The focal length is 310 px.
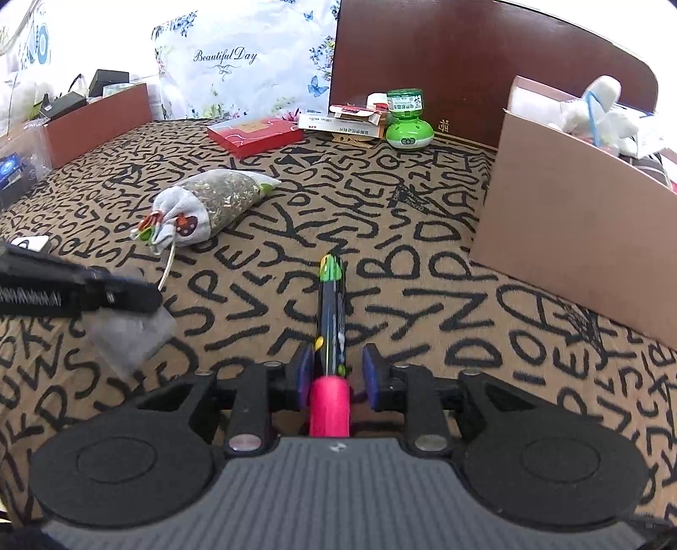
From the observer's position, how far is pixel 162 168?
365 mm

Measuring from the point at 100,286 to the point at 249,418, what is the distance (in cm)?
9.0

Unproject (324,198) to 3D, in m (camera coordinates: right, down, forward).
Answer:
(-0.013, -0.074, 0.295)

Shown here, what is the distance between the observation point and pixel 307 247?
24.0 cm

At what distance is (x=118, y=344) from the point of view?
0.391 feet

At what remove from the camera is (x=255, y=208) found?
0.928 ft

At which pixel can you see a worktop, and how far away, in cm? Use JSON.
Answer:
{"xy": [423, 262], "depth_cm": 22.6}

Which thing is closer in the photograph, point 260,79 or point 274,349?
point 274,349

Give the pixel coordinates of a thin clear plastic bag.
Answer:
(131, 334)

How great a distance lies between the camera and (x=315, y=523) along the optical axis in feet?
0.12

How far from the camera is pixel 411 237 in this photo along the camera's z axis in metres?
0.25

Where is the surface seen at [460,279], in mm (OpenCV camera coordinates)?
(87, 2, 214)

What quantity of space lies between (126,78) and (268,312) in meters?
0.83

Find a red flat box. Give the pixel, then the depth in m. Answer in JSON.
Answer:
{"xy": [254, 136], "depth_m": 0.386}

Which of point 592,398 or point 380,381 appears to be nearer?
point 380,381

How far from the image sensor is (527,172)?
161mm

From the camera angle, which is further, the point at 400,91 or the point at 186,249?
the point at 400,91

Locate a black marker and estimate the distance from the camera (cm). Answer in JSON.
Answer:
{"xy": [330, 313], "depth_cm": 17.0}

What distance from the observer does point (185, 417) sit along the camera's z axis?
61 millimetres

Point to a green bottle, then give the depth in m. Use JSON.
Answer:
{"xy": [408, 121], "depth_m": 0.352}

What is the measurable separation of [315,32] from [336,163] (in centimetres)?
25.6

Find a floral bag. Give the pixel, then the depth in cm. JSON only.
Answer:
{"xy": [241, 59], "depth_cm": 46.6}

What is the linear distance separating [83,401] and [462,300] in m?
0.25
